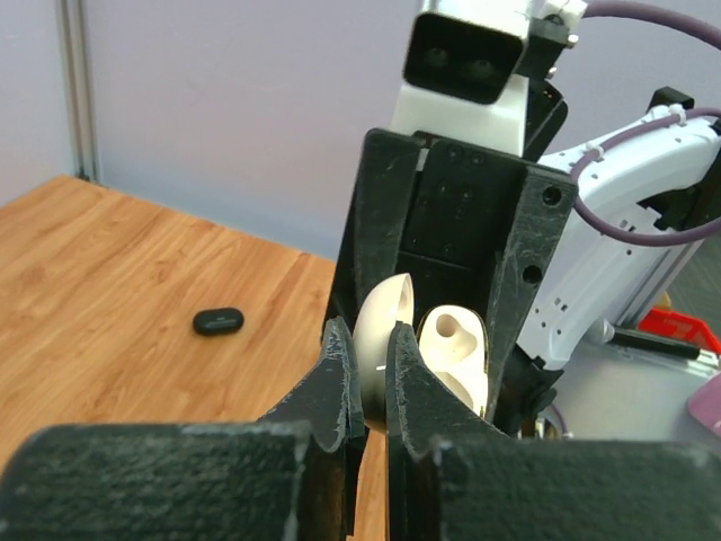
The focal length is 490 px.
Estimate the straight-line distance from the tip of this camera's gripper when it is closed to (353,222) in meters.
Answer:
0.059

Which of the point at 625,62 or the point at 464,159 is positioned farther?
the point at 625,62

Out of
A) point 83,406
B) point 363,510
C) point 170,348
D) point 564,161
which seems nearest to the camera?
point 363,510

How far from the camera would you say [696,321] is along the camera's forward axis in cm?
217.7

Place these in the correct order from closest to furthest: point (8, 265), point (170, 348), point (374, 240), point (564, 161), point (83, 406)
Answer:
point (374, 240) → point (564, 161) → point (83, 406) → point (170, 348) → point (8, 265)

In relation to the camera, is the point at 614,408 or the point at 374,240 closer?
the point at 374,240

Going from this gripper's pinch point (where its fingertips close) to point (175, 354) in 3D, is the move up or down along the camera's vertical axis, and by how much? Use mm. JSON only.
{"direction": "down", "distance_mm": 86}

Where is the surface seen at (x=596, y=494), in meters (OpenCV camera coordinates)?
(0.016, 0.015, 0.031)

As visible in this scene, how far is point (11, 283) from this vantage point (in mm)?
646

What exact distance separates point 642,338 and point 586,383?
175 millimetres

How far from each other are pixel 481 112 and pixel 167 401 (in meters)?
0.500

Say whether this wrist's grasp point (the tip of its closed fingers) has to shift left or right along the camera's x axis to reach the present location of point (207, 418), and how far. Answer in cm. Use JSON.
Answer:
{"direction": "left", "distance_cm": 17.7}

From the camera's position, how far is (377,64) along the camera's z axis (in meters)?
0.723

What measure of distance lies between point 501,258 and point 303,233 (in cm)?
73.6

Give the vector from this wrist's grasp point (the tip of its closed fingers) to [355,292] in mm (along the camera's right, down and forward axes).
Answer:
(-7, -10, 55)

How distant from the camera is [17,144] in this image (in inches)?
29.63

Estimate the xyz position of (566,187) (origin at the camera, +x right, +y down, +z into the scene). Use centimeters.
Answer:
(8.0, -3.2, 18.7)

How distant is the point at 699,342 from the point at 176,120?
7.857 feet

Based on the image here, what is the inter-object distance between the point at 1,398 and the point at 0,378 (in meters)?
0.029

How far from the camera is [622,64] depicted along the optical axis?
650 mm

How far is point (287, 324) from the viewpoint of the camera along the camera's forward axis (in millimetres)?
706

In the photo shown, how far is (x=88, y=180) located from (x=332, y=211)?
459 millimetres

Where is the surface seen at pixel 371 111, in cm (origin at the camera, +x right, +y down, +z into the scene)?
(1.7, -24.9, 76.3)

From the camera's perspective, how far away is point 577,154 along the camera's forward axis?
37.5 centimetres

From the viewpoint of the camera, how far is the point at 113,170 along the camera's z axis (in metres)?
0.913

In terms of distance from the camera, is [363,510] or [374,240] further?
[374,240]

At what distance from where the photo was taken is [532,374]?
0.536 metres
